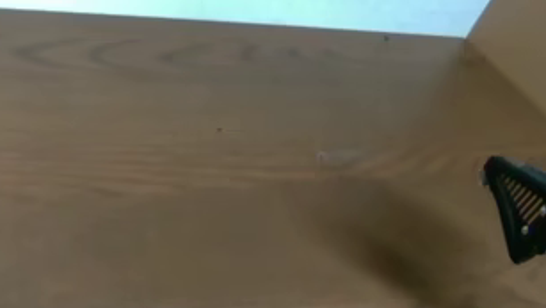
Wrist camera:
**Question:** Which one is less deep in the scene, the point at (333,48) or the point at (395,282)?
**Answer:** the point at (395,282)

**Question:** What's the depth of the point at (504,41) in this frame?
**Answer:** approximately 117.1 cm

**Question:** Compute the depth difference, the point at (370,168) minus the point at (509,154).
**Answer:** approximately -16.3 cm

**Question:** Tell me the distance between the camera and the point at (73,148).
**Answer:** approximately 61.3 cm

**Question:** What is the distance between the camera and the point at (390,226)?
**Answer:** approximately 72.0 cm

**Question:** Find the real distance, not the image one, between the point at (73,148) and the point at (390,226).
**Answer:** approximately 38.3 cm

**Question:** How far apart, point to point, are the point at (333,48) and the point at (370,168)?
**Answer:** approximately 28.8 cm

